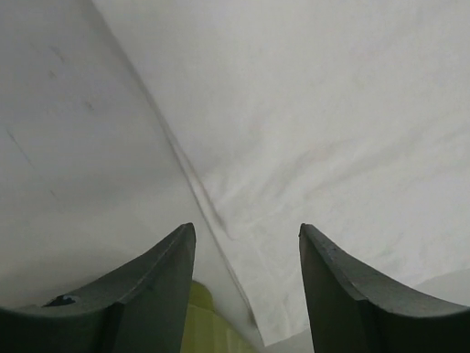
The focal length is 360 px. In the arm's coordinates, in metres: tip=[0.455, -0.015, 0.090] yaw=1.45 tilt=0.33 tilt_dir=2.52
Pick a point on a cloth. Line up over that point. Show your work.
Cloth: pixel (354, 100)
Spot straight below the gripper: (228, 150)
Error right in the picture ≈ 0.071 m
Error up in the picture ≈ 0.026 m
Picture right, in the arm's axes = (cos(yaw), sin(yaw)) = (cos(1.45), sin(1.45)) = (0.121, 0.993)
Picture up, in the arm's axes = (-sin(yaw), cos(yaw)) = (-0.993, 0.121)
Move = error right × picture right + error up × picture up = 0.071 × (0.121, 0.993) + 0.026 × (-0.993, 0.121) = (-0.017, 0.074) m
Goal = tip + move = (0.455, -0.015) + (-0.017, 0.074) = (0.438, 0.059) m
Length of the move = √((-0.017)² + 0.074²) = 0.076 m
Lined up before moving (within 0.02 m)? 0.076 ≥ 0.02, so no
